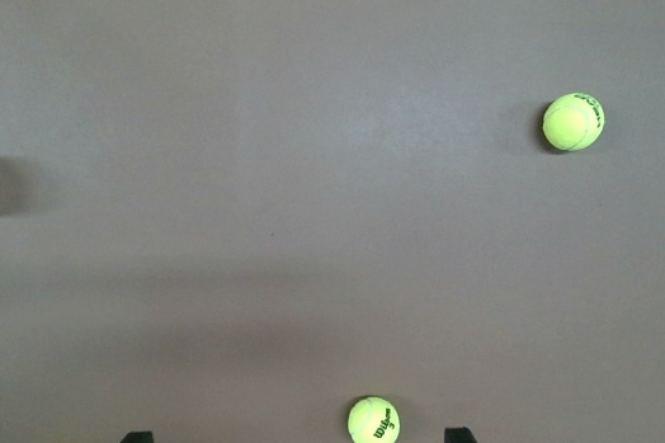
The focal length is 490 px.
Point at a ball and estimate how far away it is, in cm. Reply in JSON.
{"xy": [574, 116], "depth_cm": 56.3}
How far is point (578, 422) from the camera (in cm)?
67.5
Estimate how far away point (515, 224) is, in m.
0.634
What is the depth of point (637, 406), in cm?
67.0
